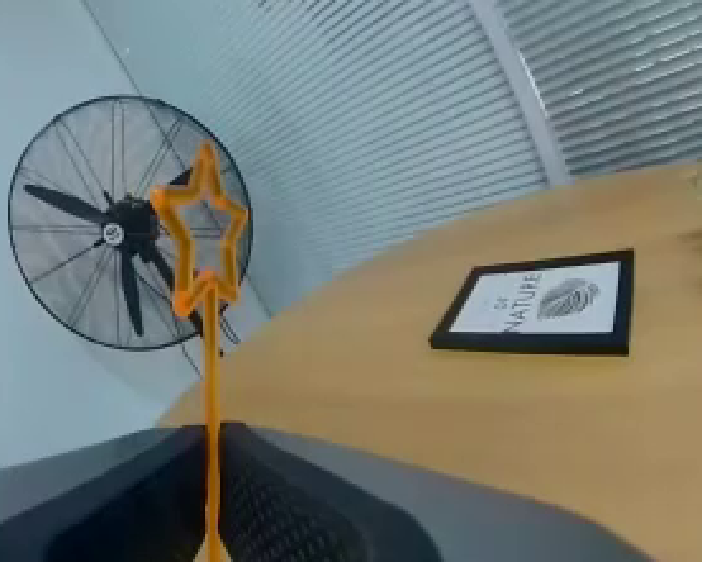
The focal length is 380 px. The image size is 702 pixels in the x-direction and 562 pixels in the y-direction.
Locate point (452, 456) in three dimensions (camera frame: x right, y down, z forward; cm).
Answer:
(9.1, 14.7, 32.8)

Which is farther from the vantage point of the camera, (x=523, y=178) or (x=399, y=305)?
(x=523, y=178)

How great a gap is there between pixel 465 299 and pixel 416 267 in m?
0.180

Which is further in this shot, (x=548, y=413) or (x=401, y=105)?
(x=401, y=105)

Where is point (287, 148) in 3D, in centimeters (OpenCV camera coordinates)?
(-16.3, -37.1, 102.5)

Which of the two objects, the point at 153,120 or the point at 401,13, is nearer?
the point at 401,13

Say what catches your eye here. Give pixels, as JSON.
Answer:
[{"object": "stick", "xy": [214, 454]}]

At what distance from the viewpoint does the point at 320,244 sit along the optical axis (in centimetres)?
118.2

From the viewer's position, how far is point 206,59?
95.4 cm

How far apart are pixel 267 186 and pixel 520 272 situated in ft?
2.756

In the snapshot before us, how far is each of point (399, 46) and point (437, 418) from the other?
70.5 centimetres

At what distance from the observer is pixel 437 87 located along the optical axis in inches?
29.85

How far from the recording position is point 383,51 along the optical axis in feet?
2.482

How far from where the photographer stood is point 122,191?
94.5 centimetres

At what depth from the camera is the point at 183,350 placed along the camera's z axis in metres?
1.397

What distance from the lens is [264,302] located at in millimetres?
1519

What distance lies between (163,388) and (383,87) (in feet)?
4.263

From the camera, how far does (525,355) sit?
395 millimetres
